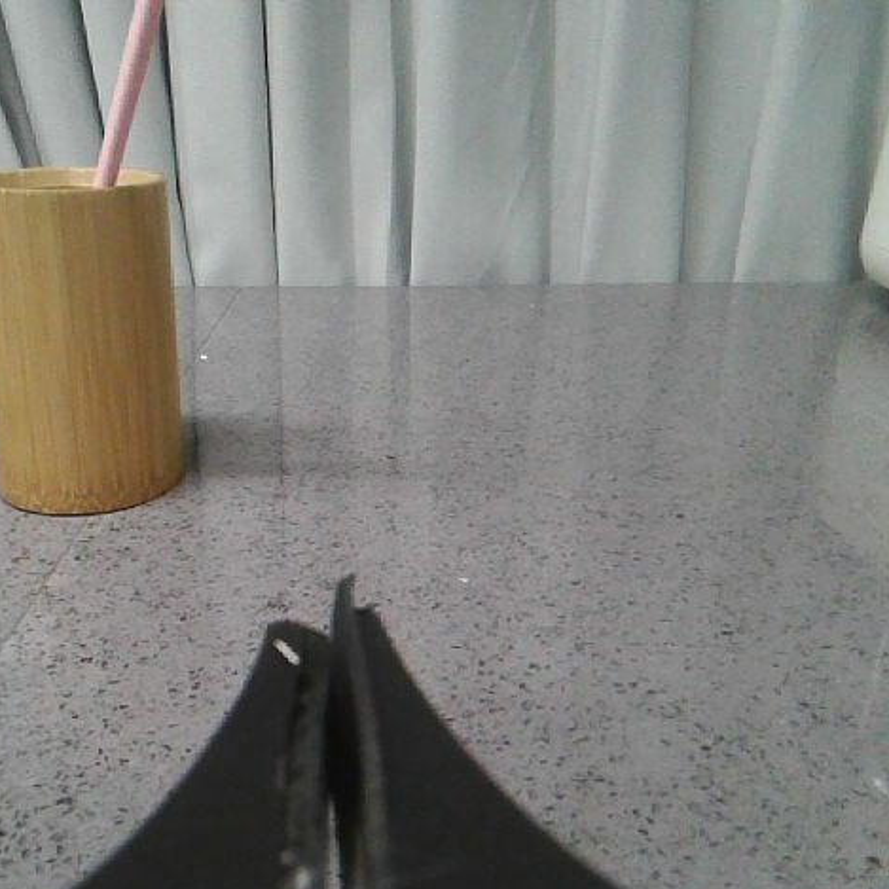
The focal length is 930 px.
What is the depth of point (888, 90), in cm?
66.8
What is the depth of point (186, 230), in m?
0.76
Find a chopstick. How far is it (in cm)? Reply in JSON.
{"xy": [129, 86], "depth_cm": 32.5}
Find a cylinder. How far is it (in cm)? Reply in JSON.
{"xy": [76, 342], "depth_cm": 35.5}
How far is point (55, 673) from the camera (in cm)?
28.4
